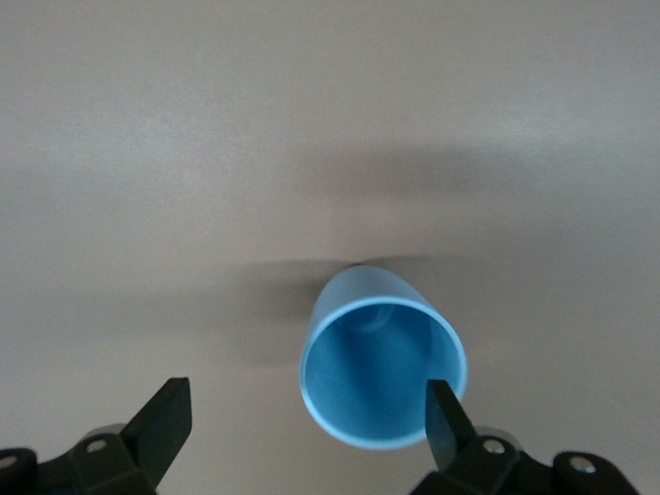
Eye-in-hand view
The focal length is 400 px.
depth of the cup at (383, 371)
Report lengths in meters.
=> 0.235 meters
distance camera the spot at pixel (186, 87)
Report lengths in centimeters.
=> 24.4 centimeters
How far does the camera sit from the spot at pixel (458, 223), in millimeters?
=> 272 millimeters
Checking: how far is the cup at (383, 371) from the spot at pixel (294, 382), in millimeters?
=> 85 millimeters
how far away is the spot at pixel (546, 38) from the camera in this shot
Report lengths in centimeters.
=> 24.7 centimeters
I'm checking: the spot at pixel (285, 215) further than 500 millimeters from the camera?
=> nope
